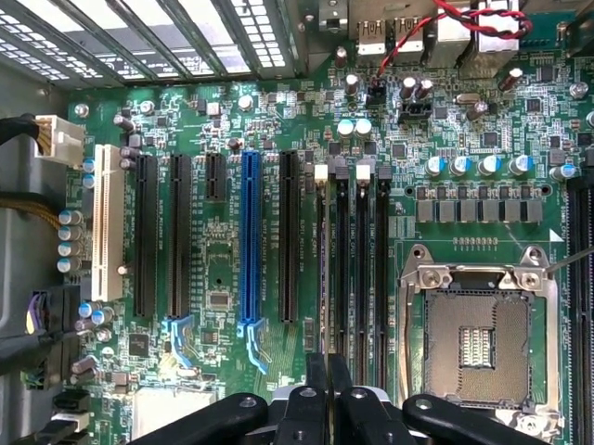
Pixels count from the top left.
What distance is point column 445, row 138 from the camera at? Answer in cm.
around 19.1 cm
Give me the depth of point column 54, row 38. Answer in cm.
around 16.4 cm
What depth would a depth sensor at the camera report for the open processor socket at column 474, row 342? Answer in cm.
around 18.4 cm
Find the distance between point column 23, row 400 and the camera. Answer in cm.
around 20.0 cm
